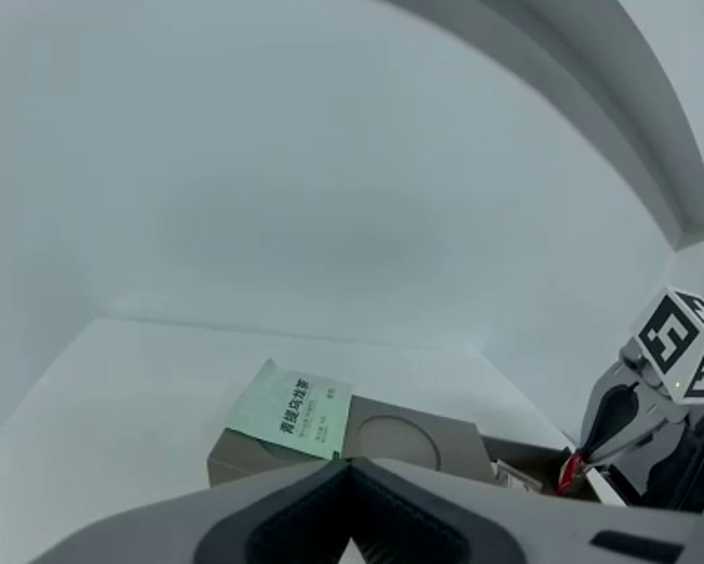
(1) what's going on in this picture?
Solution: a gripper's dark fingertips point toward a grey-brown box with a pale green packet on it, inside a plain white space, with another gripper-like device carrying a black and white marker cube off to the right.
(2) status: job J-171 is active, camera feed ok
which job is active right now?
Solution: the active job is J-171.
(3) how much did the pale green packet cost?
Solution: i can't tell its price from the photo.
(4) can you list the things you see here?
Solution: a pale green packet with chinese writing, a grey-brown box, dark gripper fingertips, a black and white marker cube on a grey device, something red, and white walls.
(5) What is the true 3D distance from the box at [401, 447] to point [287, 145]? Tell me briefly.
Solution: Roughly 39.7 centimeters.
